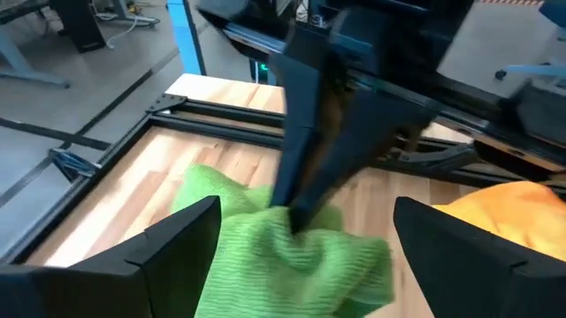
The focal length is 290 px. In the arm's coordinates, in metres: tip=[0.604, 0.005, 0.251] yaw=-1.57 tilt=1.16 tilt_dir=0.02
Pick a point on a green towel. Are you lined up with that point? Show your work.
Green towel: at (313, 274)
Where the gripper would land if lowered vertically: (310, 239)
Gap right in the image ≈ 0.000 m
Gap up in the image ≈ -0.013 m
Image right, in the arm's axes = (cos(yaw), sin(yaw)) = (cos(-1.57), sin(-1.57)) = (0.001, -1.000)
Image up, in the arm's axes = (-sin(yaw), cos(yaw)) = (1.000, 0.001)
Move = gap right · image right + gap up · image up = 0.000 · (0.001, -1.000) + (-0.013) · (1.000, 0.001) = (-0.013, 0.000) m
New position = tip + move = (0.604, 0.005) + (-0.013, 0.000) = (0.591, 0.005) m
Length of the move = √((-0.013)² + 0.000²) = 0.013 m
Lined up (within 0.02 m)? 0.013 < 0.02, so yes
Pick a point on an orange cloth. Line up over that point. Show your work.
Orange cloth: at (517, 210)
Where the gripper would land if lowered vertically: (310, 239)
Gap right in the image ≈ 0.266 m
Gap up in the image ≈ 0.144 m
Image right, in the arm's axes = (cos(yaw), sin(yaw)) = (cos(-1.57), sin(-1.57)) = (0.001, -1.000)
Image up, in the arm's axes = (-sin(yaw), cos(yaw)) = (1.000, 0.001)
Move = gap right · image right + gap up · image up = 0.266 · (0.001, -1.000) + 0.144 · (1.000, 0.001) = (0.144, -0.266) m
New position = tip + move = (0.604, 0.005) + (0.144, -0.266) = (0.748, -0.261) m
Length of the move = √(0.144² + (-0.266)²) = 0.302 m
Lined up before the move (within 0.02 m)? 0.302 ≥ 0.02, so no
